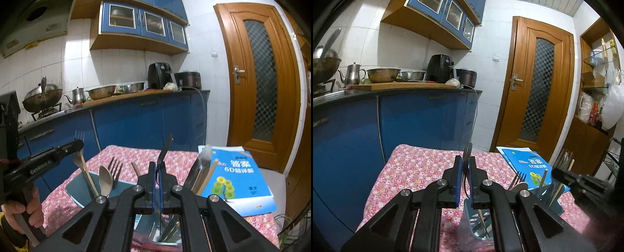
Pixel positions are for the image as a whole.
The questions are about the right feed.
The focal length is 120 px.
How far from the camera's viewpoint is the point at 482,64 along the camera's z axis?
1.32 m

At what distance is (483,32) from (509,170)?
1.62 m

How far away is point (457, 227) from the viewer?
16.3 centimetres

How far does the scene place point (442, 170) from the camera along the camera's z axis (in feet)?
1.04

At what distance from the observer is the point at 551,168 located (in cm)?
37.6

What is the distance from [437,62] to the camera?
0.90 meters

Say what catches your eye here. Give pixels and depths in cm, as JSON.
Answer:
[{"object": "metal fork", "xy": [466, 153], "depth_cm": 12.2}, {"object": "wooden door", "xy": [536, 87], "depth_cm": 112.4}, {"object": "pink floral tablecloth", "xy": [414, 166], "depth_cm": 30.4}, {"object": "blue-grey utensil holder", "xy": [468, 218], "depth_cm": 10.0}, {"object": "air fryer", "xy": [440, 67], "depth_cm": 90.3}]

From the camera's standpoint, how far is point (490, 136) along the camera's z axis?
1.56 meters

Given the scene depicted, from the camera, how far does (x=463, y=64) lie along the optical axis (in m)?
1.40

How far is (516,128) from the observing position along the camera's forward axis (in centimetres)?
131.0

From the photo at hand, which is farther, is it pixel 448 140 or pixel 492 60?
pixel 492 60

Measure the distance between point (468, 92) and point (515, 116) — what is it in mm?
594

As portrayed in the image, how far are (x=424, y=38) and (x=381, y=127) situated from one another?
3.486 ft

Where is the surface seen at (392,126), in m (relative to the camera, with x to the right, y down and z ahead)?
(-0.315, -0.011, 0.426)

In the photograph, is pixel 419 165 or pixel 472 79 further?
pixel 472 79

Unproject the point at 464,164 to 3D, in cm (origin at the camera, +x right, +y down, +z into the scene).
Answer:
(-0.4, 3.5, 11.4)

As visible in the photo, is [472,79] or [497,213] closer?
[497,213]

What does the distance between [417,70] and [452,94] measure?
55.3 centimetres
